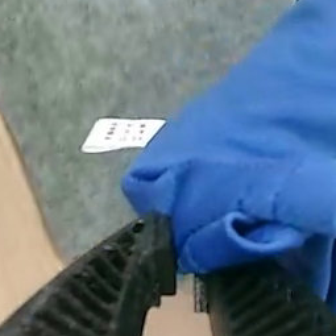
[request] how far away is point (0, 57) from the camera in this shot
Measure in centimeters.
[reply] approximately 22.0 centimeters
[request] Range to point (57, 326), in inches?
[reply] approximately 3.9 inches
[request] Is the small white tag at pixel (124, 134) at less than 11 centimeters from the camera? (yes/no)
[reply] no
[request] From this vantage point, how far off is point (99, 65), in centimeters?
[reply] approximately 22.3 centimeters
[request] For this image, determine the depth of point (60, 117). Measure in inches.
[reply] approximately 8.7 inches
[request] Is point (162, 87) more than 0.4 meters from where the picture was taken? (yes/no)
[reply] no
